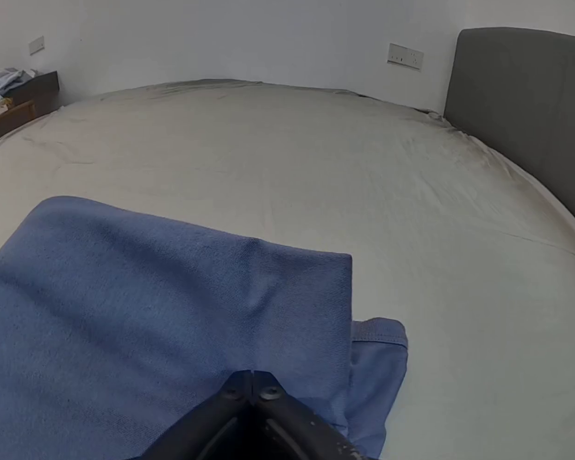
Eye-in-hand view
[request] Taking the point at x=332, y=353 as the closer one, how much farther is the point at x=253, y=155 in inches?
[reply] 9.3 in.
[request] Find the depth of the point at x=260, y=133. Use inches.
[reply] 16.9 in.
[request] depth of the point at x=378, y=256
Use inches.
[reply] 8.1 in.
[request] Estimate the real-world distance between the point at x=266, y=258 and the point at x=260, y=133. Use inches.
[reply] 13.8 in.
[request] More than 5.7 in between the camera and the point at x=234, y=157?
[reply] Yes.
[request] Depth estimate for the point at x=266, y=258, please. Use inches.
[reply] 5.1 in.
